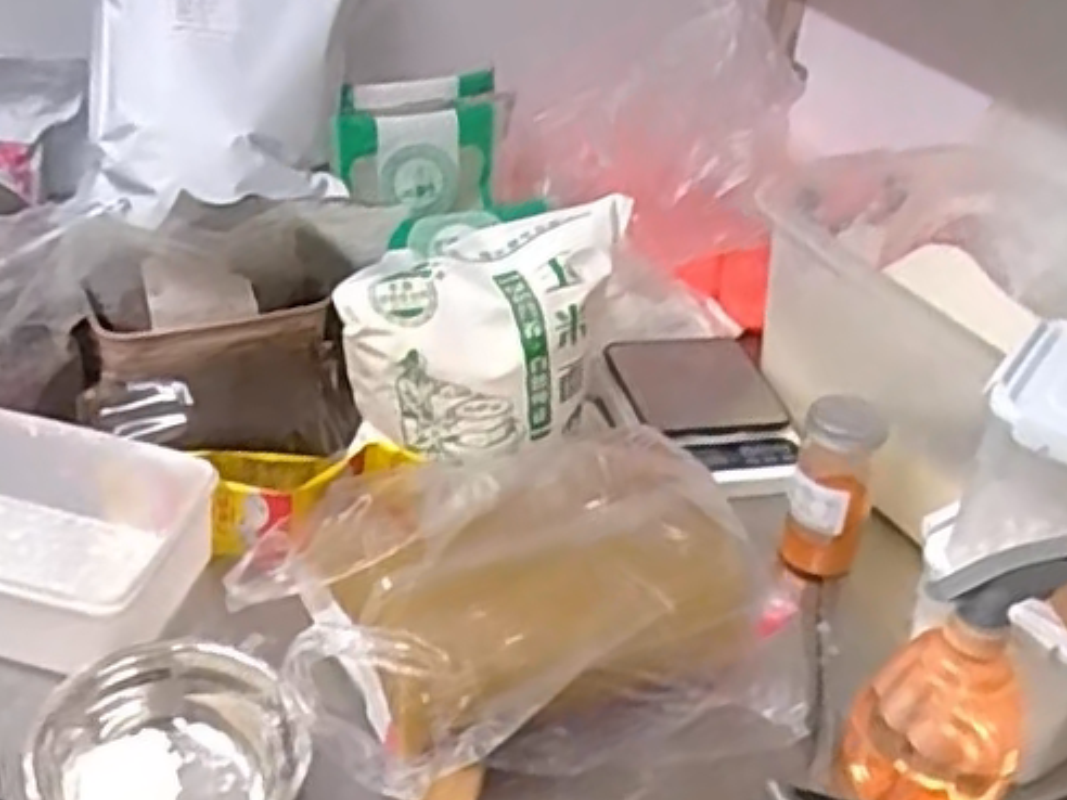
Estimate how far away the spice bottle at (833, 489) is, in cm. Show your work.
Opposite edges: (851, 396), (808, 582)
True size ≈ 12.9 cm
Size in pixels = √((851 - 808)² + (582 - 396)²) = 191 px
Focal length ≈ 1210 px
Distance = focal length · true size / size in pixels = 1210 · 12.9 / 191 = 81.7 cm
